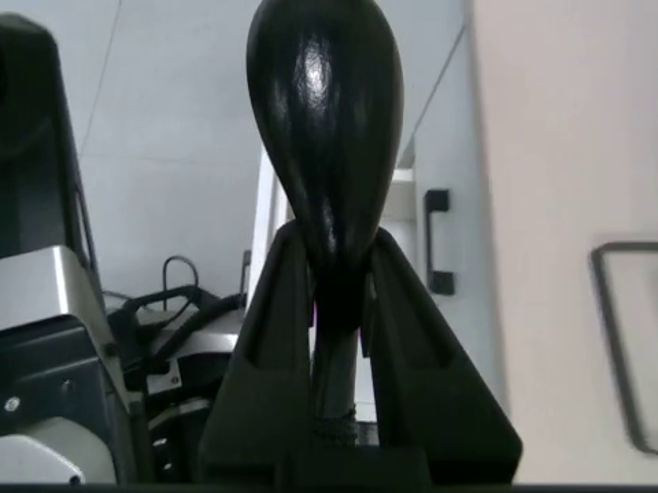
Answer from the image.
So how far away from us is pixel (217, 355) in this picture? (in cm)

The camera is 85.7 centimeters from pixel (217, 355).

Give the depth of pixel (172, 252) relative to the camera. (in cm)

114.6 centimeters or so.

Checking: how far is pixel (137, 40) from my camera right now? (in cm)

The depth is 134.4 centimeters.

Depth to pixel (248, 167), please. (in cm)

The camera is 119.1 centimeters from pixel (248, 167).

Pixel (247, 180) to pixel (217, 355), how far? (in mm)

Approximately 508 millimeters.

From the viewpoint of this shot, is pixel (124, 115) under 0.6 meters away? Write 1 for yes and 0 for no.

0

